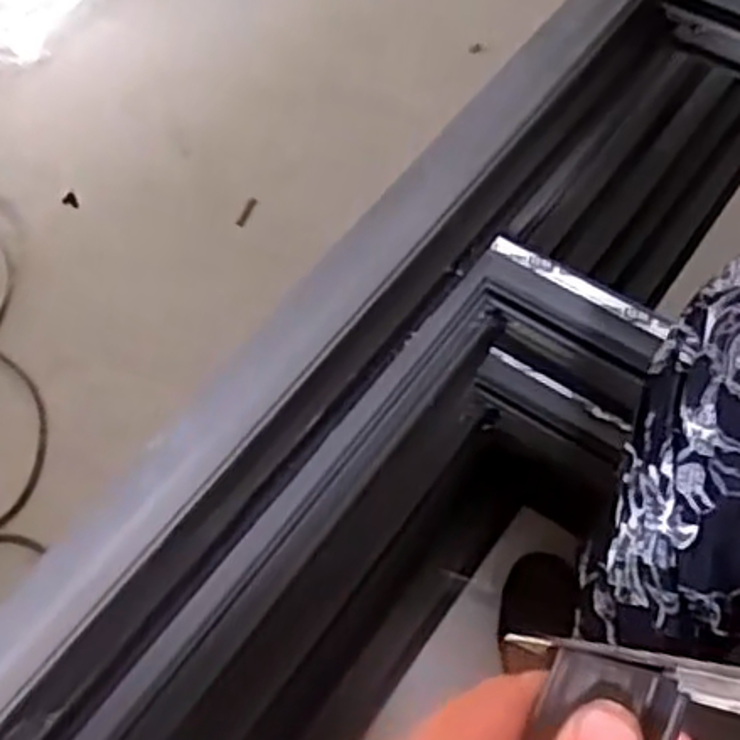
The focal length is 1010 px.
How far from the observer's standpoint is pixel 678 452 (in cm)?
58.1

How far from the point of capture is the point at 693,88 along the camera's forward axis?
0.917m

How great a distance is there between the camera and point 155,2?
57.37 inches

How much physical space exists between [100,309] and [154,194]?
0.184 m

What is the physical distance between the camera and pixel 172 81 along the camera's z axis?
138.6cm

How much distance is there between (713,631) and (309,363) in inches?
12.19

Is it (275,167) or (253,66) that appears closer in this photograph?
(275,167)

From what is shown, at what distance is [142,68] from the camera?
1.389 metres

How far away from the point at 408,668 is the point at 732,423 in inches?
18.01

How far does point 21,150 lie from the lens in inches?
50.70

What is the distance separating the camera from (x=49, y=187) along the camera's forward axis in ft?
4.159

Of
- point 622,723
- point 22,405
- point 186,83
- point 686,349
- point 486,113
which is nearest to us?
point 622,723

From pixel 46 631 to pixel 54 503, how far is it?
0.489 meters

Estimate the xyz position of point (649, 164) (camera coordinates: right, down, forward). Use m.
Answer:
(0.274, -0.203, 0.976)

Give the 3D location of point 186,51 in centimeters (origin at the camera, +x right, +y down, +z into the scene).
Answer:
(-26.3, -45.7, 142.0)

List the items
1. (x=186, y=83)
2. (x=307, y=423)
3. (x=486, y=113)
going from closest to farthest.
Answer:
(x=307, y=423) < (x=486, y=113) < (x=186, y=83)

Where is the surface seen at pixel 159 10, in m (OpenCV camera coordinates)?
(-0.308, -0.526, 1.448)

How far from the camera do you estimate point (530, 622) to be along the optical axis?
90.9 centimetres

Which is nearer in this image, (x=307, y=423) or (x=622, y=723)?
(x=622, y=723)

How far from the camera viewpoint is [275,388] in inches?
26.90

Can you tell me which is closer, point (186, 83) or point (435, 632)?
point (435, 632)

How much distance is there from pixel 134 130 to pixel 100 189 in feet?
0.365

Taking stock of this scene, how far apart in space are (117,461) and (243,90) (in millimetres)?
567
